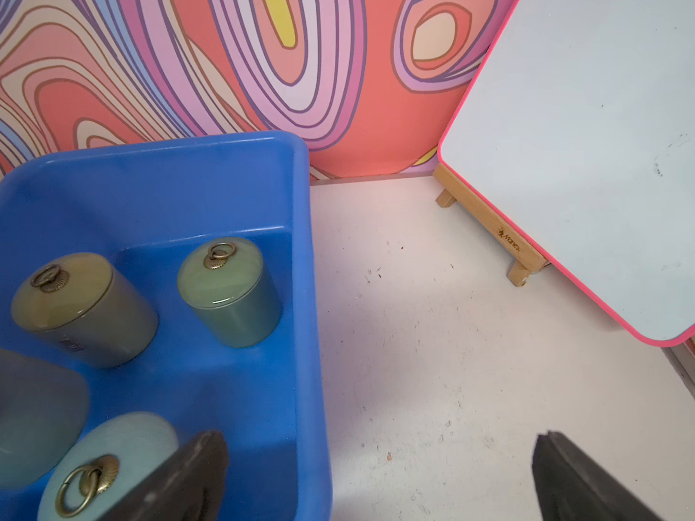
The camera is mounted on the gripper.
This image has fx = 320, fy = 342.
- I want to know the distance between the gripper fingertips and the tea canister at 80,307. Use centimetres.
- 33.0 centimetres.
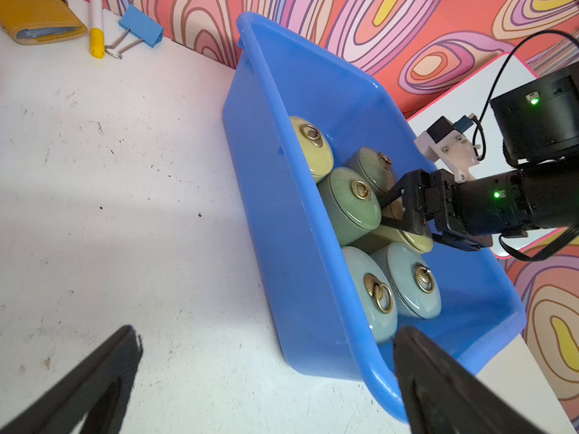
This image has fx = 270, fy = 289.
- I want to know the distance between the gripper fingertips and the yellow wallet at 24,3. Use centimetres.
- 39.6 centimetres.
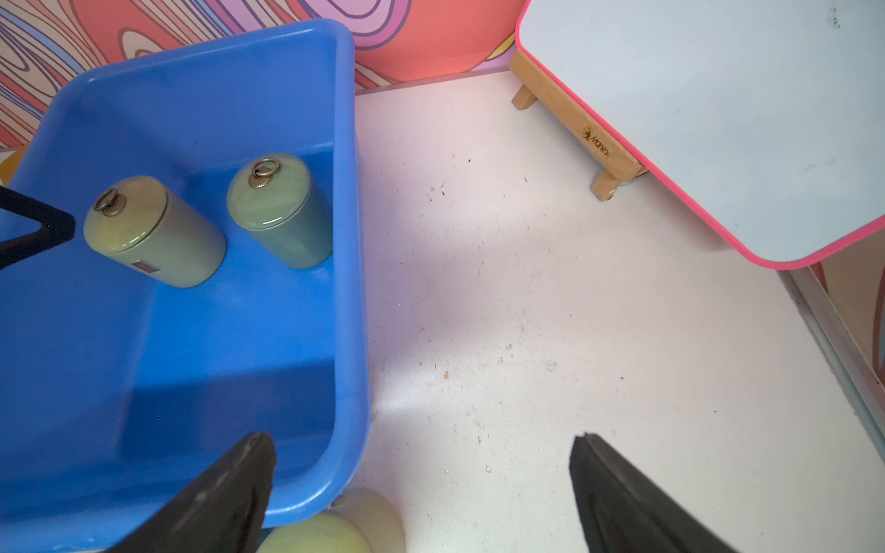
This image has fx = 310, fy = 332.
- I want to know the distance between the gripper fingertips and the grey canister at 143,227. Use centimetres.
- 33.1 centimetres.
